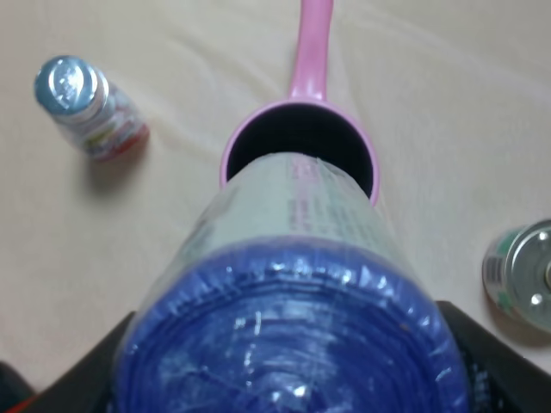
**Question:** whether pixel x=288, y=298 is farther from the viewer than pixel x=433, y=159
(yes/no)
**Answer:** No

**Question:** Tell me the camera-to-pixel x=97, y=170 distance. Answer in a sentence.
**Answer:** Measured from the camera, pixel x=97, y=170 is 0.326 meters away.

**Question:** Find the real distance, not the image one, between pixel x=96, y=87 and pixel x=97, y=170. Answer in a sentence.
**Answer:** The real-world distance between pixel x=96, y=87 and pixel x=97, y=170 is approximately 0.081 meters.

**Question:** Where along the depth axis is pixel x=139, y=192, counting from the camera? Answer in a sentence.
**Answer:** In this image, the depth of pixel x=139, y=192 is roughly 0.326 meters.

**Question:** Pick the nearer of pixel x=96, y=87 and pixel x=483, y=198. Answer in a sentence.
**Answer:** Between pixel x=96, y=87 and pixel x=483, y=198, the lens is nearest to pixel x=96, y=87.

